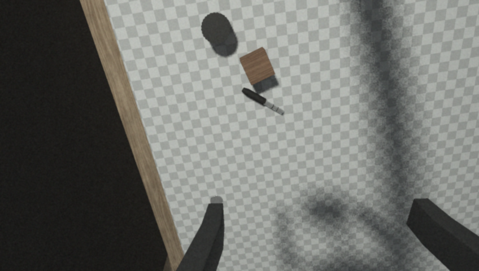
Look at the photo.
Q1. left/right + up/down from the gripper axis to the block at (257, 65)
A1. 2.1cm to the left / 4.4cm up

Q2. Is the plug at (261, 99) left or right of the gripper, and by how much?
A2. 1.3cm to the left

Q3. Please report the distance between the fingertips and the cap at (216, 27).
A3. about 23.7cm

